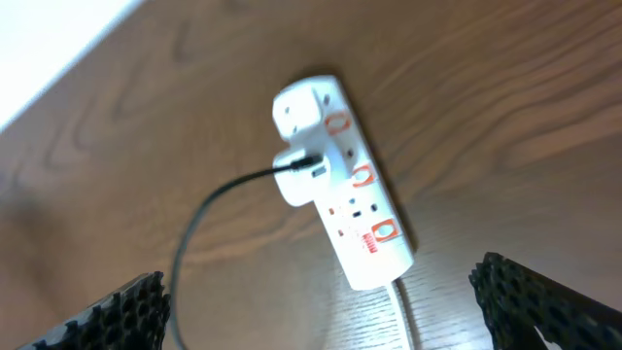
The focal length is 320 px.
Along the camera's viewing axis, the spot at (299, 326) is 14.4 inches out.
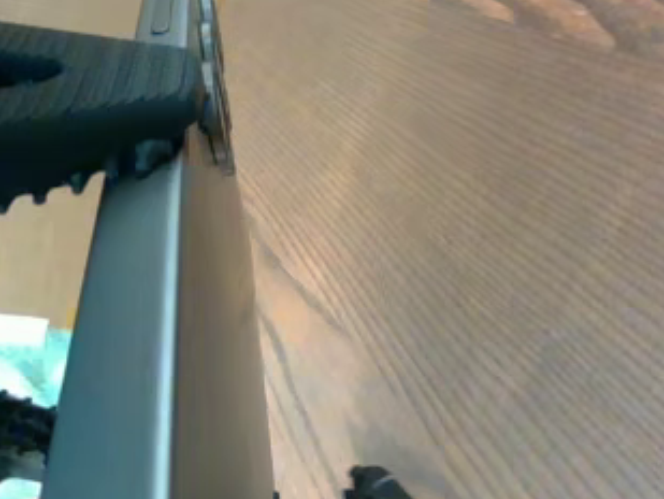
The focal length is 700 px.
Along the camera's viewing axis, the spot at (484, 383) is 11.7 inches out.
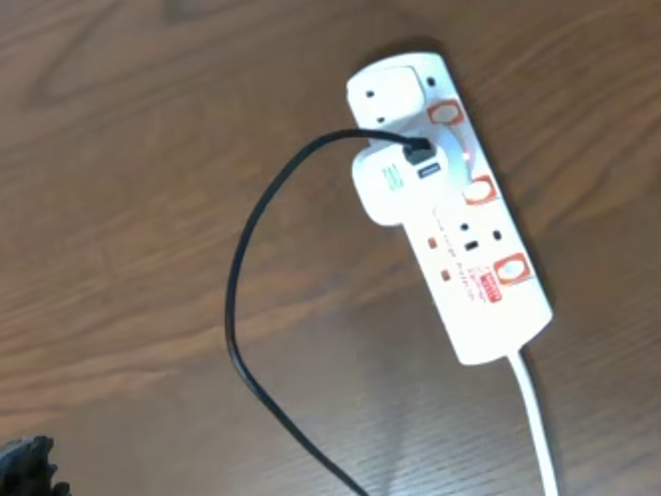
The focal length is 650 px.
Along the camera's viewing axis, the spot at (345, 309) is 17.9 inches out.
